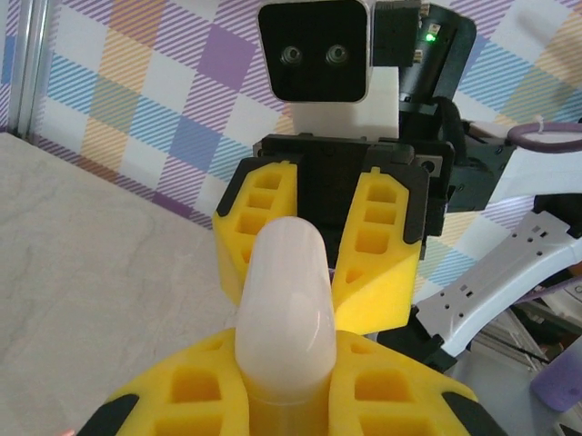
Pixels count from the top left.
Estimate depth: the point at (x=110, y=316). 43.2 centimetres.
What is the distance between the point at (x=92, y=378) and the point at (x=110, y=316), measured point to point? 8.6 centimetres.
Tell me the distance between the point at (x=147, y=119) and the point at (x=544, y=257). 68.7 centimetres.
